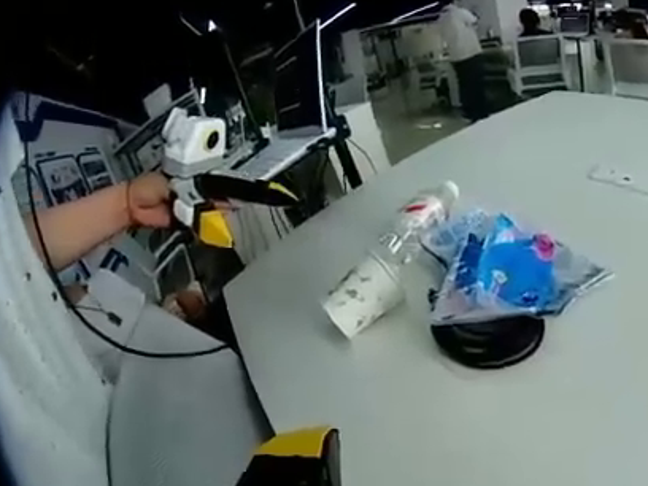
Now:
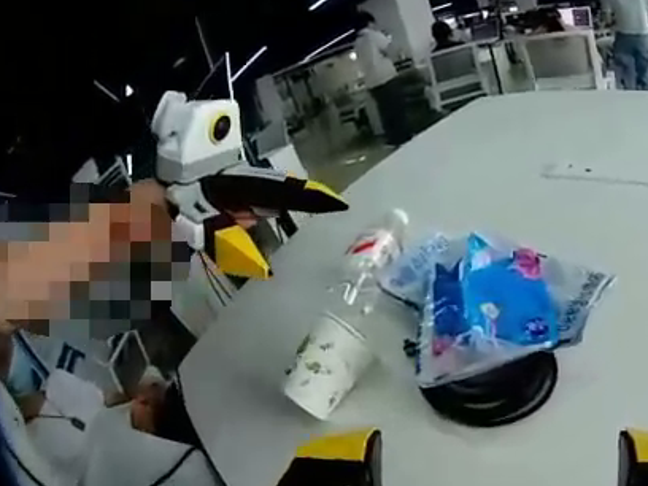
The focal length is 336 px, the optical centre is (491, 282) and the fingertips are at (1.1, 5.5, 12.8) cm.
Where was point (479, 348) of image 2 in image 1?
[478, 301]
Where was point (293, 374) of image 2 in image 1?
[333, 294]
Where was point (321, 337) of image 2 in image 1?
[363, 271]
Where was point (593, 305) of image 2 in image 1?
[583, 290]
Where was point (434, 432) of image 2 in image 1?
[434, 364]
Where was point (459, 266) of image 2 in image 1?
[486, 237]
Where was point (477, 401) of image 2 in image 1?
[473, 345]
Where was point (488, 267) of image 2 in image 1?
[509, 243]
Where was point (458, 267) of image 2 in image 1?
[484, 238]
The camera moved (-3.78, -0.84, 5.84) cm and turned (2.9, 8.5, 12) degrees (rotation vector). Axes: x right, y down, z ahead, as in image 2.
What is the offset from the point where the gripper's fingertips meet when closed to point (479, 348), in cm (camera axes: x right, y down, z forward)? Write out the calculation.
Same point in image 1: (478, 301)
Lens distortion: small
Corrected for the turn = (478, 301) rotated by (-2.9, -8.5, -12) degrees = (434, 326)
Shift in x = 434 − 479 = -45 px
Pixels from centre = 434 − 491 = -57 px
Depth = (focal length × move right − pixels from centre × move ahead) ÷ shift = (336 × (-3.78) − (-57) × 5.84) ÷ (-45) = (-1270.08 − (-332.88)) ÷ (-45) = -937.2 ÷ (-45) = 20.8 cm
Right of the camera = (x − centre x) × depth ÷ focal length = (479 − 491) × 20.8 ÷ 336 = -0.7 cm
Down from the camera = (y − centre y) × depth ÷ focal length = (348 − 282) × 20.8 ÷ 336 = 4.1 cm
From the fingertips = (right, down, depth) − fingertips = (-0.7, 4.1, 20.8) − (1.1, 5.5, 12.8) = (-1.8, -1.4, 8.0) cm
Would closing now pinch that exact spot? no
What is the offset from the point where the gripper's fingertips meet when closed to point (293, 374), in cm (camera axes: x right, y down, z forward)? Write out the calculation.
Same point in image 1: (333, 294)
Lens distortion: too large to triangulate
Estimated depth ≈ 23.9 cm
Right of the camera ≈ -16.7 cm
Down from the camera ≈ 7.7 cm
From the fingertips = (right, down, depth) − fingertips = (-16.7, 7.7, 23.9) − (1.1, 5.5, 12.8) = (-17.8, 2.2, 11.1) cm
Would closing now pinch that exact spot? no
